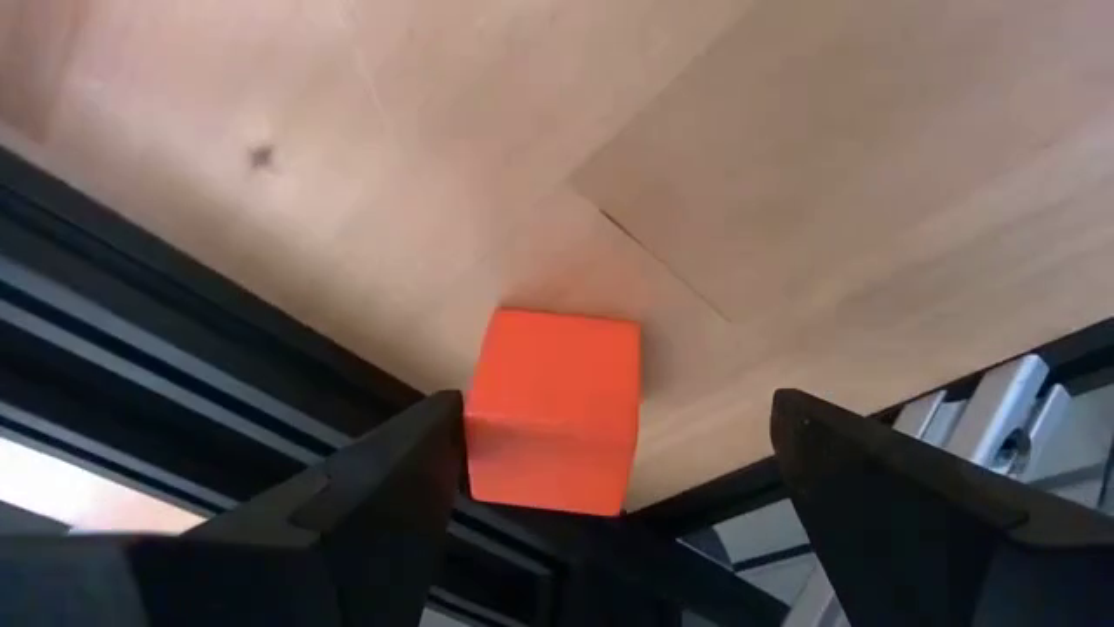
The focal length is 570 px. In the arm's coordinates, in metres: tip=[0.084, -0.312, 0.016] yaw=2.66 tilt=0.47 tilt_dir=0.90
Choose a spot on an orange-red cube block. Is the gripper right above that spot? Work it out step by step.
Orange-red cube block: at (550, 408)
Where the gripper would land: (614, 417)
Error right in the image ~ -0.012 m
Error up in the image ~ 0.006 m
Image right, in the arm's axes = (cos(yaw), sin(yaw)) = (cos(2.66), sin(2.66)) = (-0.886, 0.463)
Image up, in the arm's axes = (-sin(yaw), cos(yaw)) = (-0.463, -0.886)
Move = error right * image right + error up * image up = -0.012 * (-0.886, 0.463) + 0.006 * (-0.463, -0.886) = (0.008, -0.011) m
New position = tip + move = (0.084, -0.312) + (0.008, -0.011) = (0.092, -0.323) m
Length of the move = sqrt(0.008**2 + (-0.011)**2) = 0.014 m
Lined up (within 0.02 m)? 0.014 < 0.02, so yes
